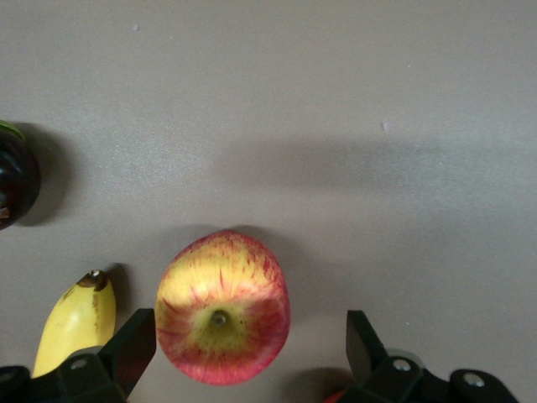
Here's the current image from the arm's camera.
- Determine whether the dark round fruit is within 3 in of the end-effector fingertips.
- No
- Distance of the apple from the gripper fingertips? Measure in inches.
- ~0.9 in
